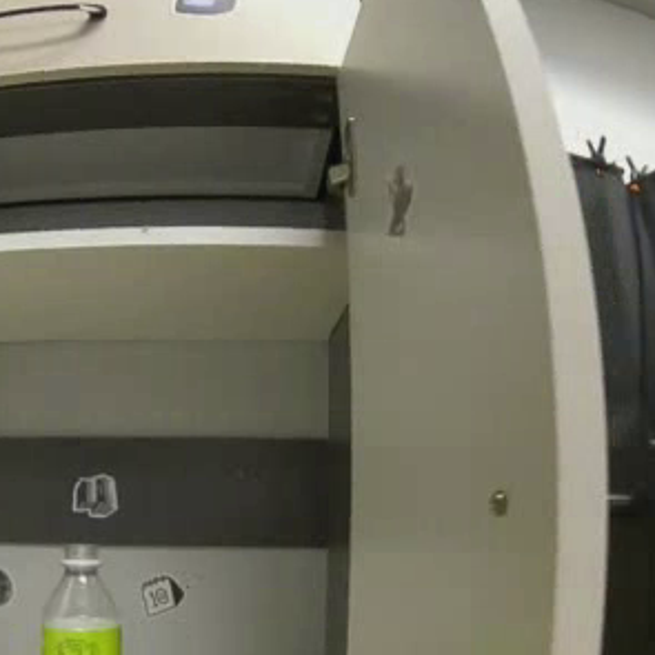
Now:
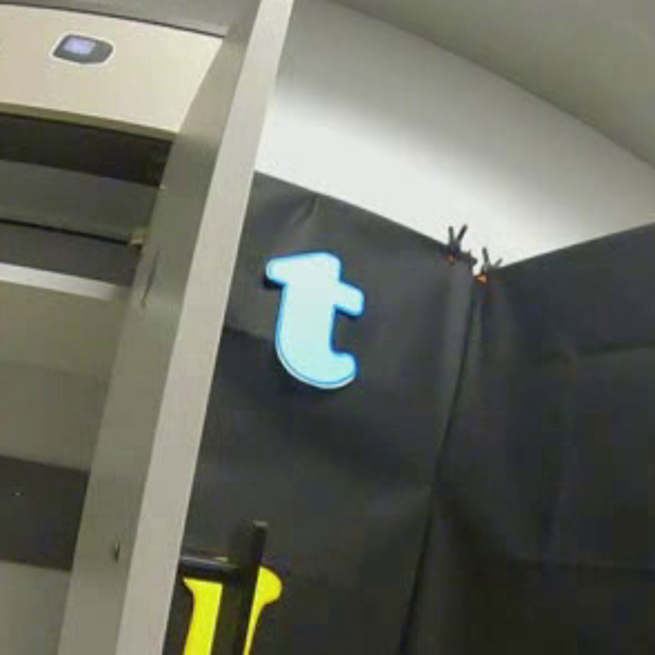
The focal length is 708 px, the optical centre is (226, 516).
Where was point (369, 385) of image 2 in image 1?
hidden
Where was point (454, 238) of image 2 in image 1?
[595, 151]
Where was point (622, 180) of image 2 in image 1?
out of view
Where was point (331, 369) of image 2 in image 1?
hidden
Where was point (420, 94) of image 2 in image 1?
hidden
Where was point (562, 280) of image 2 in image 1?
out of view
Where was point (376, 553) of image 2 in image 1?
hidden
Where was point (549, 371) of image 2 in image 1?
out of view
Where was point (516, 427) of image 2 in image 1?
out of view
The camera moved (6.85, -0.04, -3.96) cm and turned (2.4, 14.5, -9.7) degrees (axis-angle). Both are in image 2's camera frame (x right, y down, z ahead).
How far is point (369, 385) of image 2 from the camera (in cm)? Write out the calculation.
Match in image 1: hidden, so can't triangulate
Estimated depth ≈ 118.5 cm
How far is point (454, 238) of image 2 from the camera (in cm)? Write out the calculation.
Match in image 1: (595, 151)
Lens distortion: too large to triangulate
Estimated depth ≈ 129.0 cm
